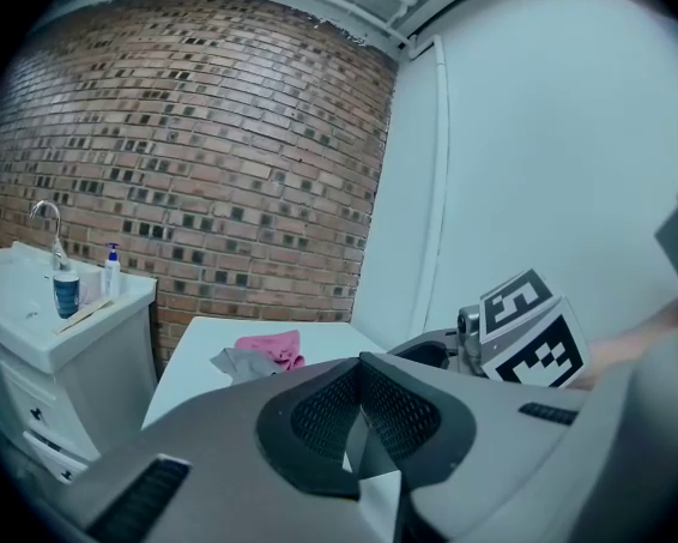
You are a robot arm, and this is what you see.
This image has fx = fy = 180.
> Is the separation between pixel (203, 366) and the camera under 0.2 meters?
No.
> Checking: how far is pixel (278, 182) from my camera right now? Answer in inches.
Depth: 26.1 inches.
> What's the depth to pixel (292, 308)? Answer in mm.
Roughly 759 millimeters from the viewpoint.
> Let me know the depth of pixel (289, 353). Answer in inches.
16.4 inches, roughly.
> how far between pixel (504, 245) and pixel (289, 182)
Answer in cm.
Straight line: 75.5 centimeters.
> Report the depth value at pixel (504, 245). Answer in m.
Roughly 0.333 meters from the viewpoint.
